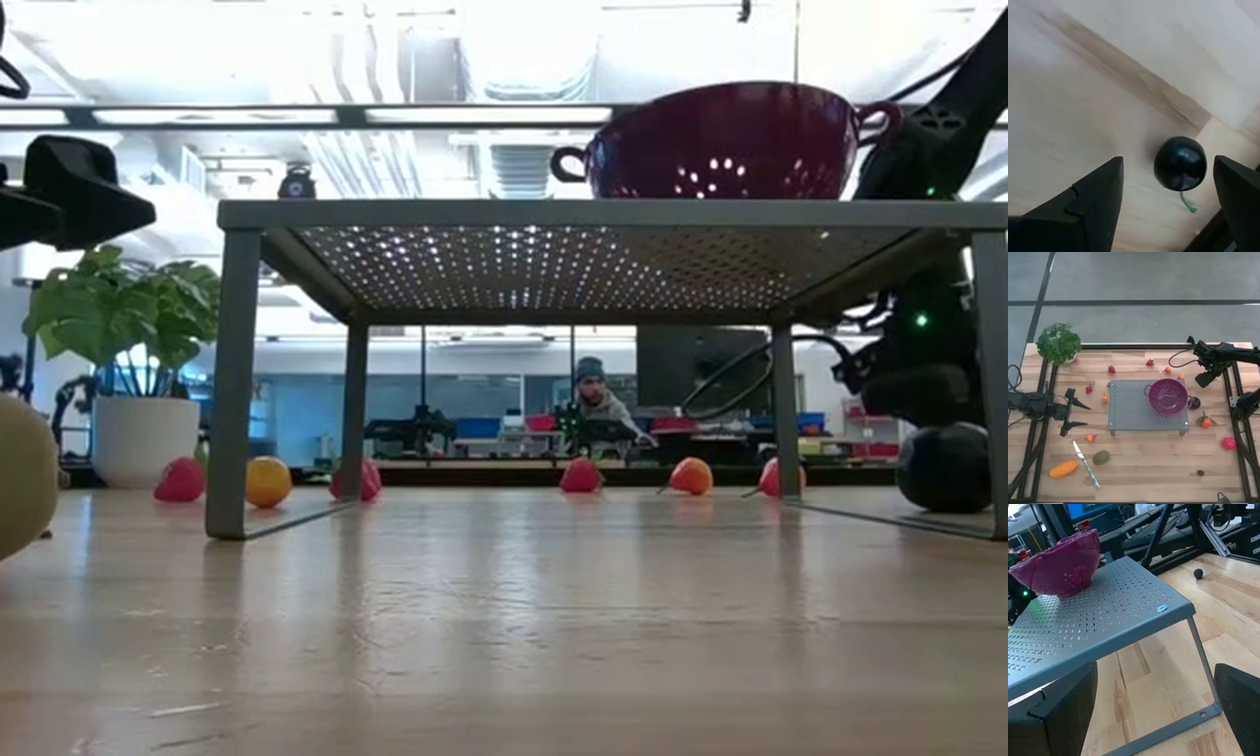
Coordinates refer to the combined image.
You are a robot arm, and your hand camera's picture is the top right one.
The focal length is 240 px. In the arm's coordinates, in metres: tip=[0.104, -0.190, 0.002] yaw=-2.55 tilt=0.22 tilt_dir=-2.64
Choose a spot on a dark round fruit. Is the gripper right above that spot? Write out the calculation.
Dark round fruit: pixel (1180, 164)
Spot straight below the gripper: (1175, 169)
Error right in the image ≈ 0.001 m
Error up in the image ≈ 0.004 m
Image right, in the arm's axes = (cos(yaw), sin(yaw)) = (cos(-2.55), sin(-2.55)) = (-0.830, -0.558)
Image up, in the arm's axes = (-sin(yaw), cos(yaw)) = (0.558, -0.830)
Move = error right * image right + error up * image up = 0.001 * (-0.830, -0.558) + 0.004 * (0.558, -0.830) = (0.001, -0.004) m
Goal = tip + move = (0.104, -0.190) + (0.001, -0.004) = (0.105, -0.194) m
Length of the move = sqrt(0.001^2 + (-0.004)^2) = 0.004 m
Lined up (within 0.02 m)? 0.004 < 0.02, so yes
